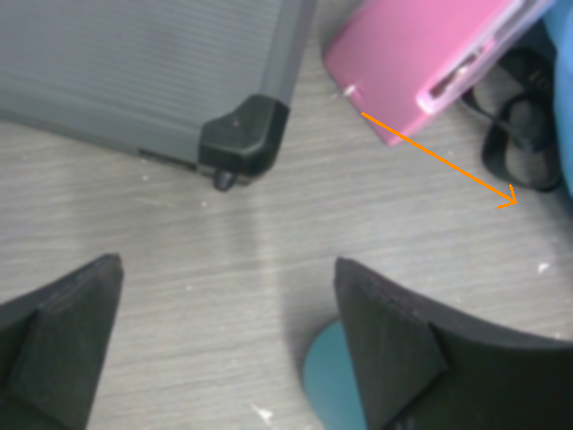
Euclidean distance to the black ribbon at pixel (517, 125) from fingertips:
34.4 centimeters
